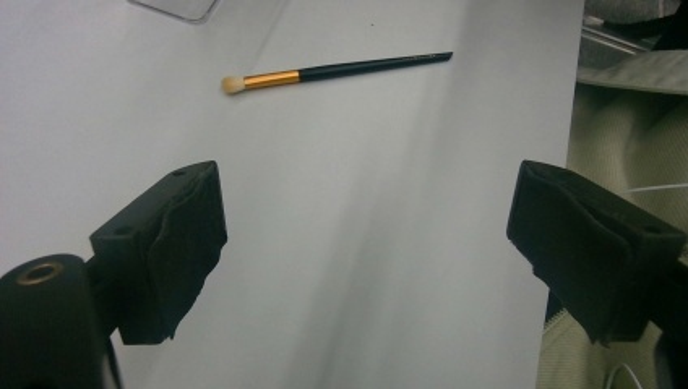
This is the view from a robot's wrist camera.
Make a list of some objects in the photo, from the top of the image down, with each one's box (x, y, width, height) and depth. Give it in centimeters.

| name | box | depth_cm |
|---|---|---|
| beige fabric bag | [537, 50, 151, 339] | 29.1 |
| makeup brush | [222, 52, 231, 42] | 21.6 |

